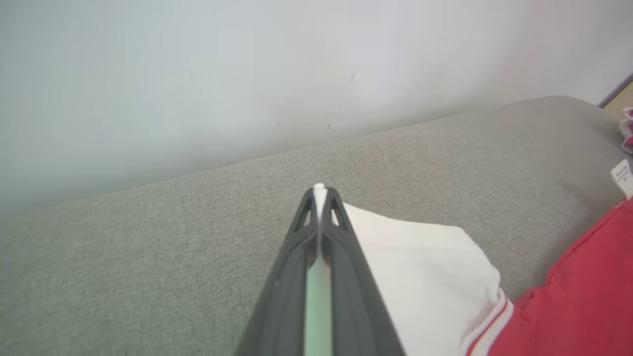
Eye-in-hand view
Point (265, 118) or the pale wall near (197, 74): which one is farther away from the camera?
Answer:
Looks like point (265, 118).
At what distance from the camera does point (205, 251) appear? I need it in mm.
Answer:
About 168 mm.
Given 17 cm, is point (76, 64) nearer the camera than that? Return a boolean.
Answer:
False
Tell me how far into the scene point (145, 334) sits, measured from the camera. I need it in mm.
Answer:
130 mm from the camera.
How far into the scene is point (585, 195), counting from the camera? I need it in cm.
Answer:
28.3 cm or so.
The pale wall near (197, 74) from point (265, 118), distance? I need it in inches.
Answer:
I'd say 4.2 in.
